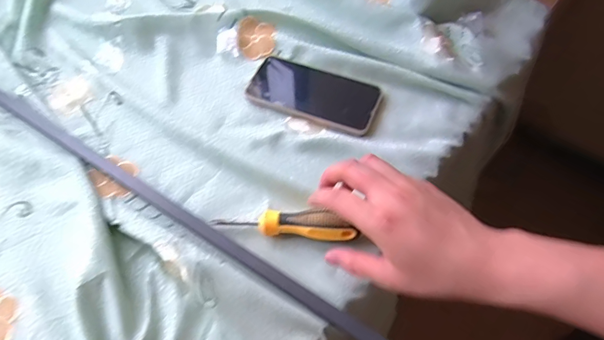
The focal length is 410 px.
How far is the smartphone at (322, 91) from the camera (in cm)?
50.8
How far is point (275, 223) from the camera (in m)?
0.40
